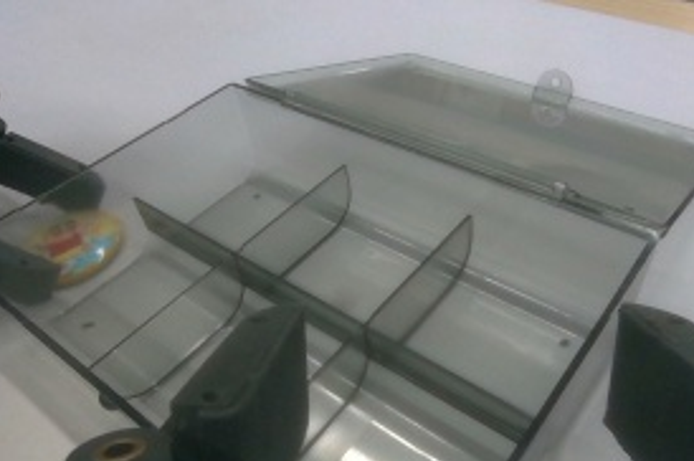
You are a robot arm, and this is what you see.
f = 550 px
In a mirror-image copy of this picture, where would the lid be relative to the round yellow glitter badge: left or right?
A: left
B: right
A
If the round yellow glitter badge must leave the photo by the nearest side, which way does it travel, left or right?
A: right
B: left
B
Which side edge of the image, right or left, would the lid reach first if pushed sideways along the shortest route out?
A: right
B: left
A
